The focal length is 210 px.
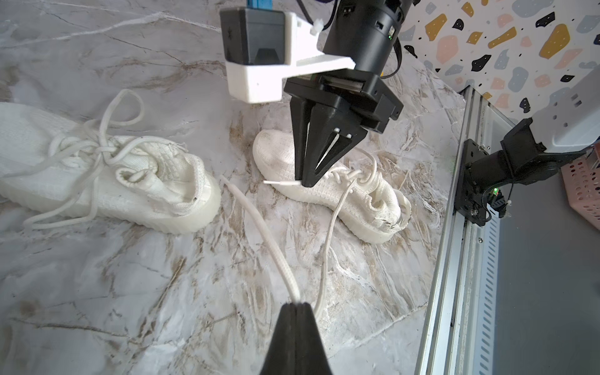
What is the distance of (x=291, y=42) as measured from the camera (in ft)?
0.396

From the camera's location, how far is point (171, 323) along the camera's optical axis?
0.708 ft

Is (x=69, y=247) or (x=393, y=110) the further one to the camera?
(x=69, y=247)

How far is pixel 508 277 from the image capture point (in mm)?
408

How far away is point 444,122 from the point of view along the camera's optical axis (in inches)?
20.05

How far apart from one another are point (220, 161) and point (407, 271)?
32.5 centimetres

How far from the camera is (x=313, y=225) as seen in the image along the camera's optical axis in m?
0.305

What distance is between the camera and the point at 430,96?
0.528 metres

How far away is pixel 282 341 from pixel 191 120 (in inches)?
11.84

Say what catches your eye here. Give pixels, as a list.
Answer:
- white lace [260, 227]

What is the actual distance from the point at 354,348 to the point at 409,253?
0.166 metres

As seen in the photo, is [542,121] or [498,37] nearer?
[542,121]

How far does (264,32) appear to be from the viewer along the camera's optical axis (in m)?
0.111

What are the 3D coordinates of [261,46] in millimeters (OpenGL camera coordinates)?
(-19, 75, -113)

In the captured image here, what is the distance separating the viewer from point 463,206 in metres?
0.418

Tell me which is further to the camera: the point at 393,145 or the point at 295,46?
the point at 393,145

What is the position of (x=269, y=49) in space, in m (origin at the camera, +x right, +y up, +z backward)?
(-0.015, 0.076, -0.117)

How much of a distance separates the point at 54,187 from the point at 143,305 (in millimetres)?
131
